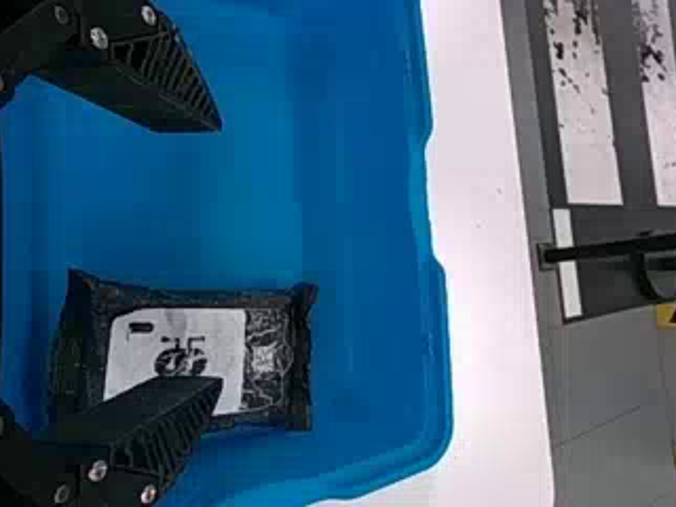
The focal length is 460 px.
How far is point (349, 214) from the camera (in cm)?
32.4
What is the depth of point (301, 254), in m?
0.311
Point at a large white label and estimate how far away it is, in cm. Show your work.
Location: (172, 343)
Opposite edges: (110, 352), (244, 364)
Apparent span = sqrt((244 - 110)**2 + (364 - 352)**2) = 135 px
Physical span ~ 6.5 cm
Distance from the camera = focal length * physical span / apparent span = 460 * 6.5 / 135 = 22.1 cm
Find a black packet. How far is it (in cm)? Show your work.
Location: (140, 332)
Opposite edges: (55, 345), (308, 359)
Apparent span = sqrt((308 - 55)**2 + (359 - 345)**2) = 253 px
Physical span ~ 12.7 cm
Distance from the camera = focal length * physical span / apparent span = 460 * 12.7 / 253 = 23.1 cm
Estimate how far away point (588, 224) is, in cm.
181.5
